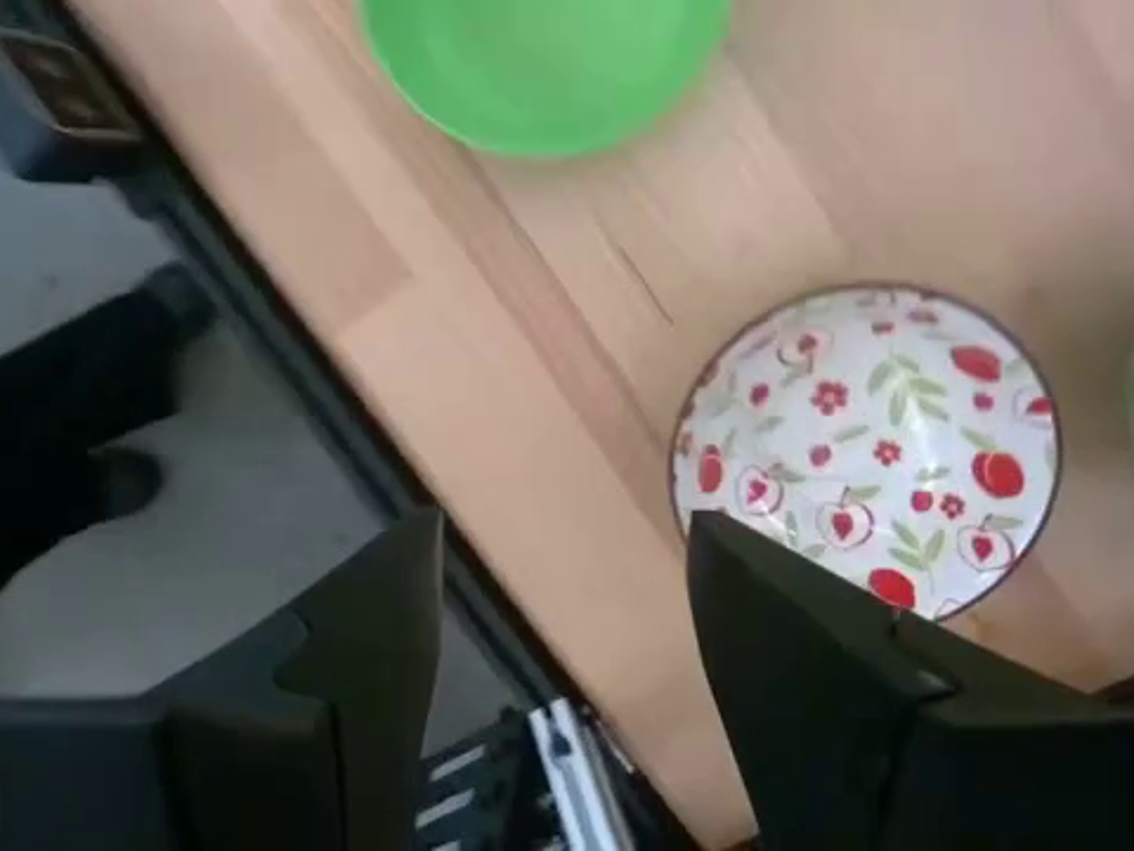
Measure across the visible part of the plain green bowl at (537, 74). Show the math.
Physical size ~ 9.9 cm
Edge pixels: (390, 78), (698, 78)
Size in pixels = 698 - 390 = 308 px
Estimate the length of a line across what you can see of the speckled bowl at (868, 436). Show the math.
Physical size ~ 11.6 cm
Edge pixels: (704, 372), (1052, 498)
Size in pixels = sqrt((1052 - 704)**2 + (498 - 372)**2) = 370 px
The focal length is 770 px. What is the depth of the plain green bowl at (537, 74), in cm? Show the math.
Depth = focal length * physical size / size in pixels = 770 * 9.9 / 308 = 24.8 cm
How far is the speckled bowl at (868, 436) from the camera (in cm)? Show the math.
Depth = focal length * physical size / size in pixels = 770 * 11.6 / 370 = 24.1 cm
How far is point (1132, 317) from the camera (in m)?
0.270
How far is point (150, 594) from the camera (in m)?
1.327
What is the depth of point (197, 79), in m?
0.296
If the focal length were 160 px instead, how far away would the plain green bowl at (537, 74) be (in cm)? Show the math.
Depth = focal length * physical size / size in pixels = 160 * 9.9 / 308 = 5.1 cm
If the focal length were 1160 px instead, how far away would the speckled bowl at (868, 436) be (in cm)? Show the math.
Depth = focal length * physical size / size in pixels = 1160 * 11.6 / 370 = 36.4 cm
